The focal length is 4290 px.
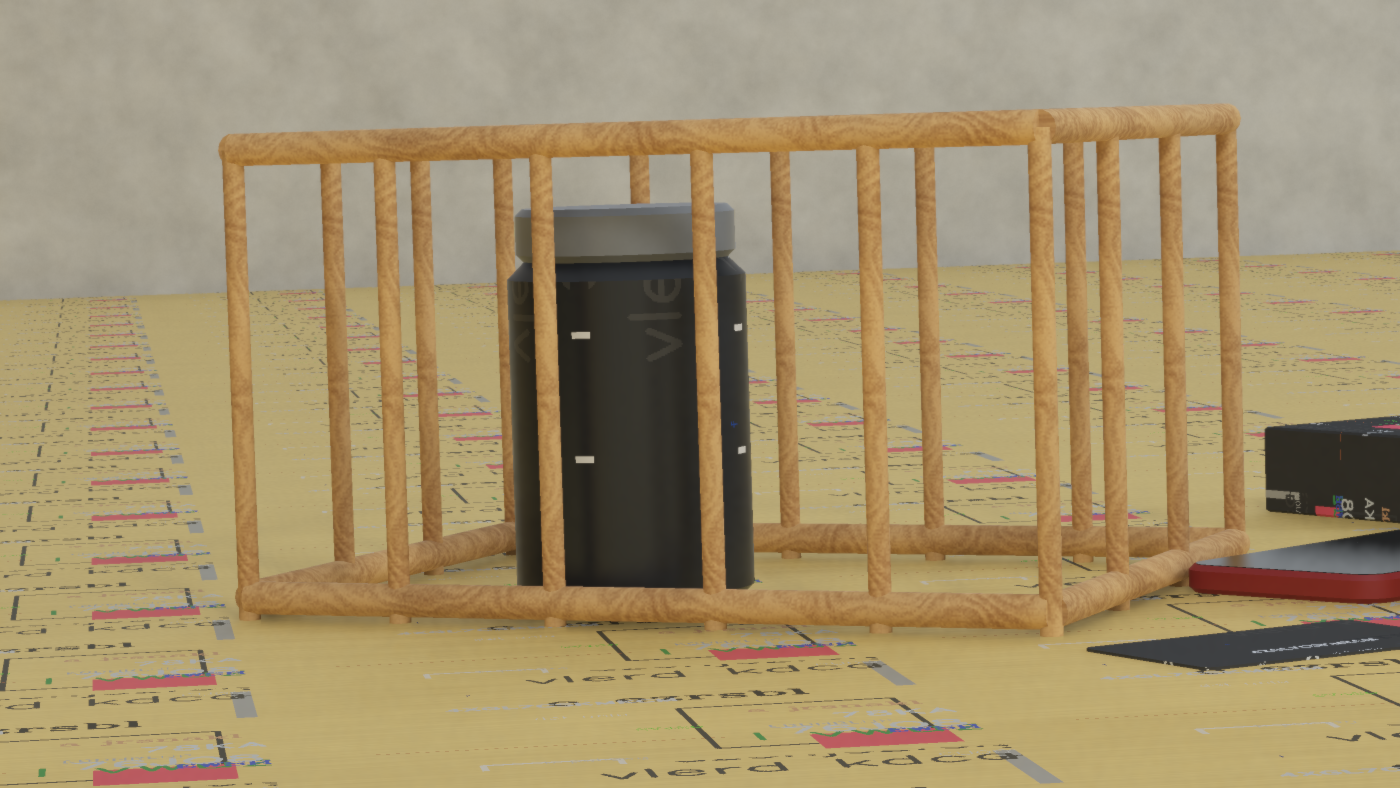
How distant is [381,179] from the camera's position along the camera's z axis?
1197mm

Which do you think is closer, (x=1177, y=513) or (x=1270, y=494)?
(x=1177, y=513)

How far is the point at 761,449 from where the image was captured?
1792 mm

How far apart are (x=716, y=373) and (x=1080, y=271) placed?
18.3cm

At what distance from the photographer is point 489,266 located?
3748 mm

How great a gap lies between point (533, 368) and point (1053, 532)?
166 mm

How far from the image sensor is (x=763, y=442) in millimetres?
1830

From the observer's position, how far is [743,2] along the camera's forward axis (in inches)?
148.27

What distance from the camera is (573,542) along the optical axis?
47.27 inches

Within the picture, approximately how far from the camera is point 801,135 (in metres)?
1.145

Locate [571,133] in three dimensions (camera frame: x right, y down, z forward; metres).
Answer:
(-0.035, -0.071, 1.172)

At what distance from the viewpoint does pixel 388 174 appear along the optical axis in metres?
1.197

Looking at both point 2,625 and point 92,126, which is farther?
point 92,126

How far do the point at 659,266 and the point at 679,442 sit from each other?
4.9 centimetres

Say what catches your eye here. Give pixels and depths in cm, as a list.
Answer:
- jar (630, 398): 119.4 cm

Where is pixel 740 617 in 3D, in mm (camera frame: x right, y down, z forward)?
(11, 61, 1163)

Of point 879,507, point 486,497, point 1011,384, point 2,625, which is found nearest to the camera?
point 879,507

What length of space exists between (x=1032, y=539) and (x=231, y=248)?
10.58 inches
